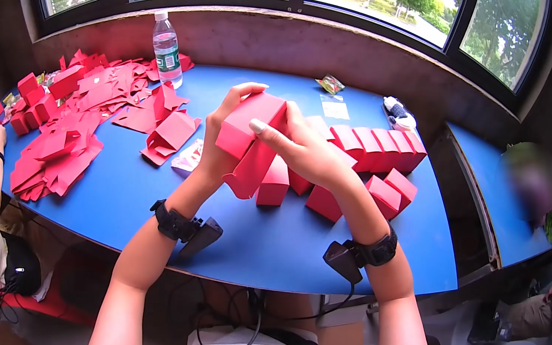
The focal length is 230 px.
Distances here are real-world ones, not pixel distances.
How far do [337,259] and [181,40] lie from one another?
0.73 m

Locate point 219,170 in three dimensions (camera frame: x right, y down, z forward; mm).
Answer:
(-69, -2, 274)

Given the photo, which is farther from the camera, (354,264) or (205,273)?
(205,273)

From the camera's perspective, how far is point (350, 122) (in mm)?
566

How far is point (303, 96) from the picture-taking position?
60.0 centimetres

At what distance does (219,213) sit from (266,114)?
8.00 inches

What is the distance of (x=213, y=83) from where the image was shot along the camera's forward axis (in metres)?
0.60

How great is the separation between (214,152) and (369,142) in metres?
0.31

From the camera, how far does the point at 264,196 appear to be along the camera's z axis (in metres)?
0.38

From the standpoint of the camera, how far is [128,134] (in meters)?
0.45

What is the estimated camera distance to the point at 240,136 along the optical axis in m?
0.25

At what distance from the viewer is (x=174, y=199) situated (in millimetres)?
273

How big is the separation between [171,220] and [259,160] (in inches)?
5.35

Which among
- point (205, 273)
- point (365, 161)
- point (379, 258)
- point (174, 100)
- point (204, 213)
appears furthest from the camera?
point (174, 100)

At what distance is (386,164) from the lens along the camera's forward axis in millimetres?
427

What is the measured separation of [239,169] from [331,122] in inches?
15.02

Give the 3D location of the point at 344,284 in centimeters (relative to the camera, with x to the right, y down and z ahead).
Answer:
(11.9, 18.6, 34.1)

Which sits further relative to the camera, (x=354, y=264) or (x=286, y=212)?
(x=286, y=212)

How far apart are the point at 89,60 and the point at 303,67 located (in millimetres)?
759

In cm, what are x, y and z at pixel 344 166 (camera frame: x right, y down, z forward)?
(7.6, -0.7, 24.7)

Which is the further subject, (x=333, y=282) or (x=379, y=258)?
(x=333, y=282)

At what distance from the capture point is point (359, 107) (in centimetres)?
61.5

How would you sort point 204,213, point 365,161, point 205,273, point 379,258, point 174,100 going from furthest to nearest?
point 174,100, point 365,161, point 204,213, point 205,273, point 379,258
